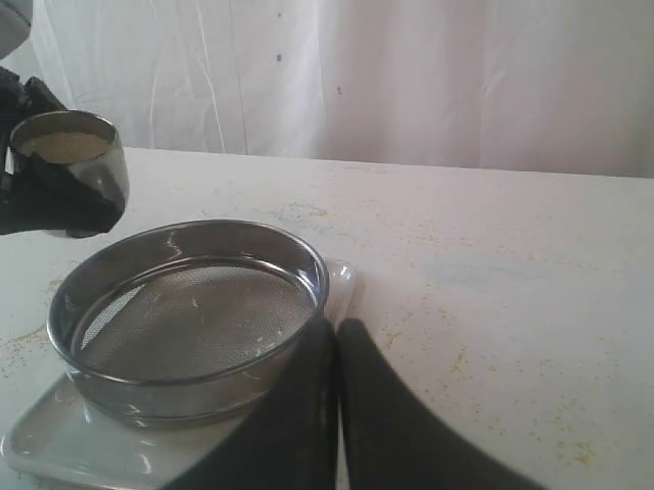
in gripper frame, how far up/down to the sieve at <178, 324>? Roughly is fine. 15 centimetres down
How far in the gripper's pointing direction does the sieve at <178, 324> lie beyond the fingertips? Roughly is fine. 27 centimetres
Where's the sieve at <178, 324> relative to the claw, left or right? left
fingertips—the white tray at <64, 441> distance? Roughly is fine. 29 centimetres
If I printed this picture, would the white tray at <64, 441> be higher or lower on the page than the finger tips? lower
